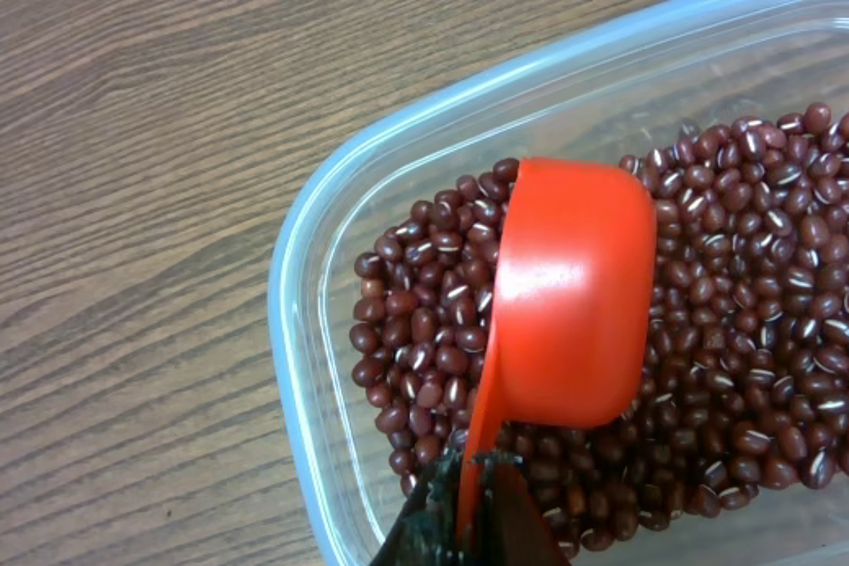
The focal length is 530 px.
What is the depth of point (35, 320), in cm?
20.9
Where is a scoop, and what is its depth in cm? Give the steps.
Position in the image: (577, 247)
Opposite edges: (488, 344), (639, 370)
Size in pixels = √((639 - 488)² + (370 - 344)²) = 153 px
Actual size ≈ 3.1 cm
Depth = focal length × actual size / size in pixels = 530 × 3.1 / 153 = 10.7 cm
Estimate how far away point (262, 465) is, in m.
0.181
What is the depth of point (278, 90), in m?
0.210
